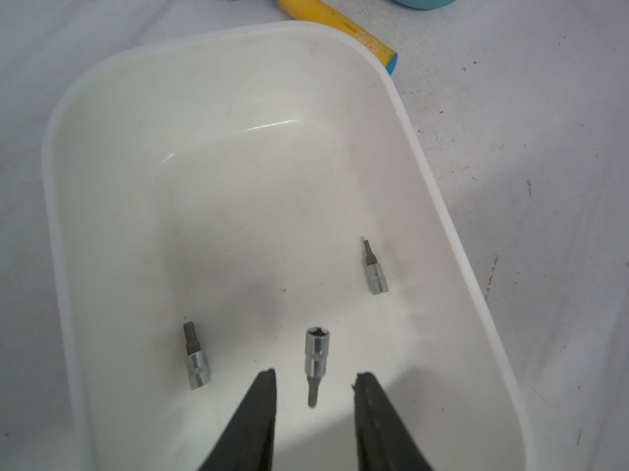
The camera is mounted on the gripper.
1. How far must I push the gripper forward so the fingertips line up with the storage box at (49, 203)?
A. 4.3 cm B. 2.5 cm
A.
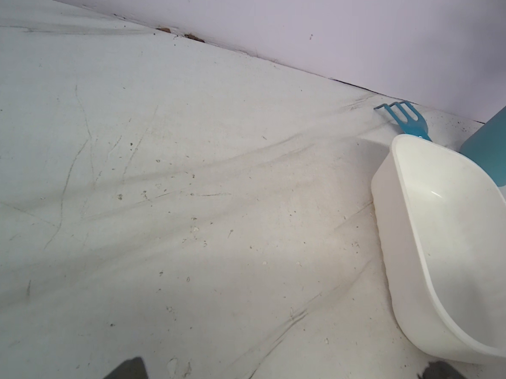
2. How far must I push the gripper forward so the fingertips line up with the box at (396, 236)?
A. 92.6 cm B. 54.7 cm C. 32.3 cm D. 19.1 cm
D.
